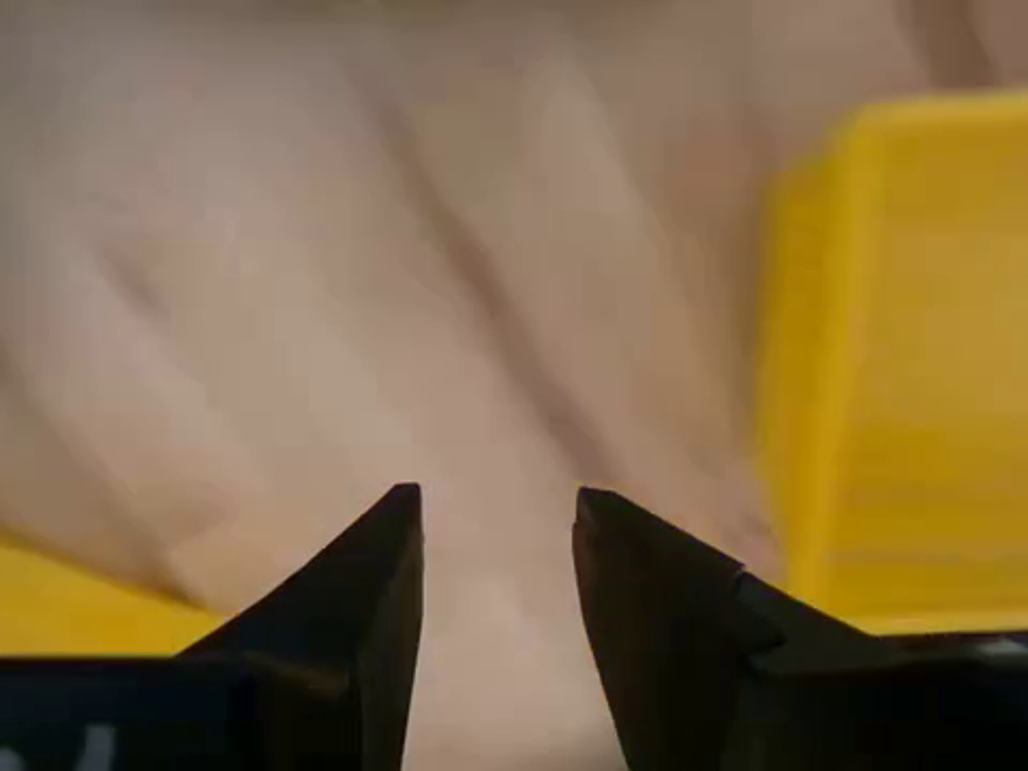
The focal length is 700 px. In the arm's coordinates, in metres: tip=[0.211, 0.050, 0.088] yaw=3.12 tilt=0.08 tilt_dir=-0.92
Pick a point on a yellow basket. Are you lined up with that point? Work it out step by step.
Yellow basket: pixel (947, 339)
Where the gripper would land: (497, 350)
Gap right in the picture: about 0.130 m
Gap up in the picture: about 0.005 m
Picture right, in the arm's axes = (cos(yaw), sin(yaw)) = (cos(3.12), sin(3.12)) = (-1.000, 0.022)
Picture up, in the arm's axes = (-sin(yaw), cos(yaw)) = (-0.022, -1.000)
Move = gap right * picture right + gap up * picture up = 0.130 * (-1.000, 0.022) + 0.005 * (-0.022, -1.000) = (-0.130, -0.002) m
Goal = tip + move = (0.211, 0.050) + (-0.130, -0.002) = (0.081, 0.048) m
Length of the move = sqrt((-0.130)^2 + (-0.002)^2) = 0.130 m
Lined up (within 0.02 m)? 0.130 >= 0.02, so no
